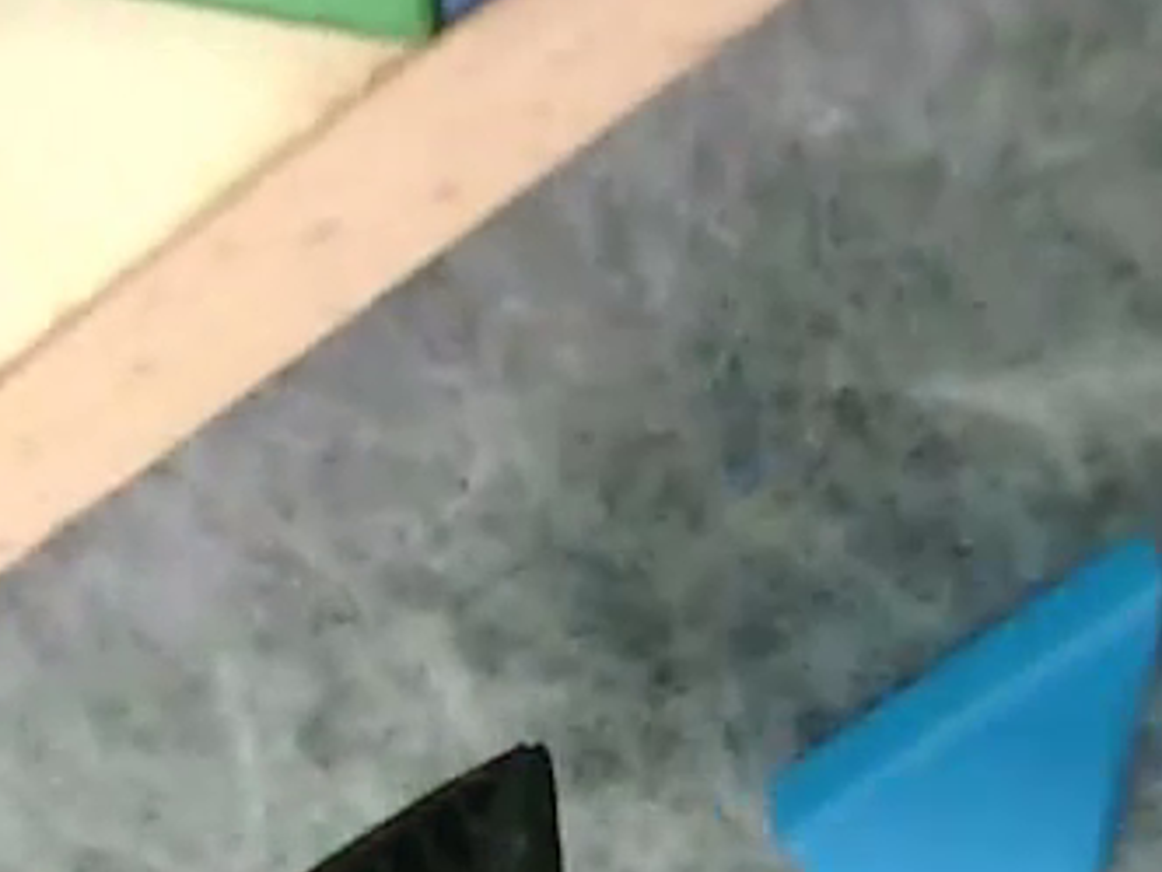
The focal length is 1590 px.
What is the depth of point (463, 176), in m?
0.10
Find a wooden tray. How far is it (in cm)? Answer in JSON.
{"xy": [411, 169], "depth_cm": 10.4}
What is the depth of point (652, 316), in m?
0.11
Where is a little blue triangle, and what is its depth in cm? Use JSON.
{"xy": [985, 821], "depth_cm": 12.2}
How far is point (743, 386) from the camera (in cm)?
11.4
